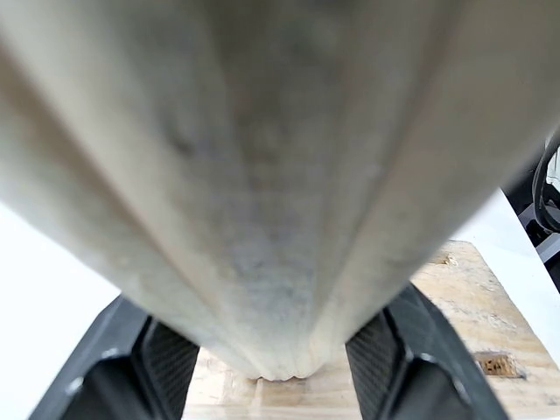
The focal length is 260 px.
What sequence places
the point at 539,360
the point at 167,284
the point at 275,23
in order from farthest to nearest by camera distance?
1. the point at 539,360
2. the point at 167,284
3. the point at 275,23

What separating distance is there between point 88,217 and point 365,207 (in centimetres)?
4.5

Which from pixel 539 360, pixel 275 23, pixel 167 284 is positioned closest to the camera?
pixel 275 23

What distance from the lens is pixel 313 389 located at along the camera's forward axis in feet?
0.344

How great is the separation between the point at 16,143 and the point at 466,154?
64 millimetres

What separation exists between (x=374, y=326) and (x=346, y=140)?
0.154ft

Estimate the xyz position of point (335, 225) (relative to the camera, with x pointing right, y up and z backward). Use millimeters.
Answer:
(9, 0, -44)

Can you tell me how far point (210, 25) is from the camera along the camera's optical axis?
0.030 m

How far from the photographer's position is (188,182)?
0.040 meters

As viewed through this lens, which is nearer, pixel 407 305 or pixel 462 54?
pixel 462 54

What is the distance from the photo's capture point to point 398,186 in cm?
4.1

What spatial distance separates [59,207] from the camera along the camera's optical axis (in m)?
0.042

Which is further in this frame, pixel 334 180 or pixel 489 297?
pixel 489 297

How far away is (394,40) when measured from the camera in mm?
31

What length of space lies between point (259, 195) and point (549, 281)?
1.142 feet

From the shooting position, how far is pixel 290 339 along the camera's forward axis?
68mm

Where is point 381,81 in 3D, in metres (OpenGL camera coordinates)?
(0.013, 0.018, -0.034)

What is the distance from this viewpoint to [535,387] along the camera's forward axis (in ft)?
0.372

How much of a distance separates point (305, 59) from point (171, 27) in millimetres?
16

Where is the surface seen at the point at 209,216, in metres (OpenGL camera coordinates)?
(-0.012, 0.001, -0.044)

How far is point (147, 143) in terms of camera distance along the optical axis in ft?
0.122

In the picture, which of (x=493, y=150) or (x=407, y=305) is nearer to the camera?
(x=493, y=150)

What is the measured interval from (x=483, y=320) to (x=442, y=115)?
144 mm
